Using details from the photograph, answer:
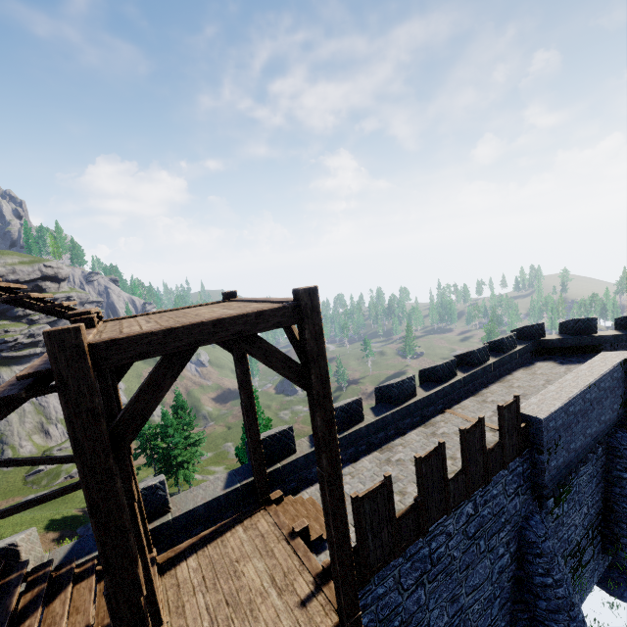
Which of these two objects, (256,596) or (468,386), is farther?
(468,386)

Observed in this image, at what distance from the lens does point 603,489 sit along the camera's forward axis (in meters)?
15.4

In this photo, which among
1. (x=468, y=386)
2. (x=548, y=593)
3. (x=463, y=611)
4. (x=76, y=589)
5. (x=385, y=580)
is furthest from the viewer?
(x=468, y=386)

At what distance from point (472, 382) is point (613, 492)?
8.43 metres

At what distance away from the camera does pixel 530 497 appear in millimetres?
11422

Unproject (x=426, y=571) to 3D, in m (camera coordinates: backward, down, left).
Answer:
(-8.43, 6.94, -3.04)

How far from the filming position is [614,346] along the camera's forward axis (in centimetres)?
1816

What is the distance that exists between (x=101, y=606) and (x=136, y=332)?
596 cm

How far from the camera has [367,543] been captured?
23.6 ft

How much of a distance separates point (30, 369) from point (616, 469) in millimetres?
22170

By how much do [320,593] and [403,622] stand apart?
366 centimetres

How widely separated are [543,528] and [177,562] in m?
11.9

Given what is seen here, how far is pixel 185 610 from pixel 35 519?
4241 centimetres

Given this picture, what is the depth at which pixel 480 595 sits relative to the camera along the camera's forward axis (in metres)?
9.91

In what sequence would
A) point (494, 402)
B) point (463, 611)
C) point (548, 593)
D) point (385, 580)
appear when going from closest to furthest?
point (385, 580)
point (463, 611)
point (548, 593)
point (494, 402)

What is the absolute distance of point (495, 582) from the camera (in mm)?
10359

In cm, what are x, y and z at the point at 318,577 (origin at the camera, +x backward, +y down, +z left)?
(-648, 546, -11)

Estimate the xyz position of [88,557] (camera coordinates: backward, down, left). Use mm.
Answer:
(-7367, 5744, 5284)

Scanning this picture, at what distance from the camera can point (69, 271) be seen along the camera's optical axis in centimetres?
7825

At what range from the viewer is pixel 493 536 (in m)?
10.2

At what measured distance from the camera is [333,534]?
515 cm

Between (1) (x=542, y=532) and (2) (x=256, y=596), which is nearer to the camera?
(2) (x=256, y=596)
